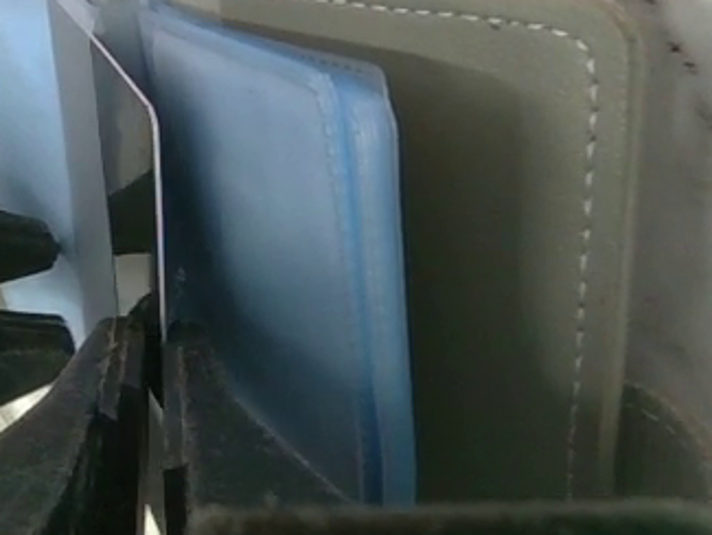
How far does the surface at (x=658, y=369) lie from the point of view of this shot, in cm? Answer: 11.4 cm
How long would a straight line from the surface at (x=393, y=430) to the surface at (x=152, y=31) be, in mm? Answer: 64 mm
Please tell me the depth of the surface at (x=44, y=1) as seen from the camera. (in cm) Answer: 15.0 cm
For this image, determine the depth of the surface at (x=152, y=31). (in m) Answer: 0.132 m
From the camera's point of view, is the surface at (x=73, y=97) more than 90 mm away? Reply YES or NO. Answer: YES
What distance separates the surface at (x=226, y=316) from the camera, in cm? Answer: 13.4 cm
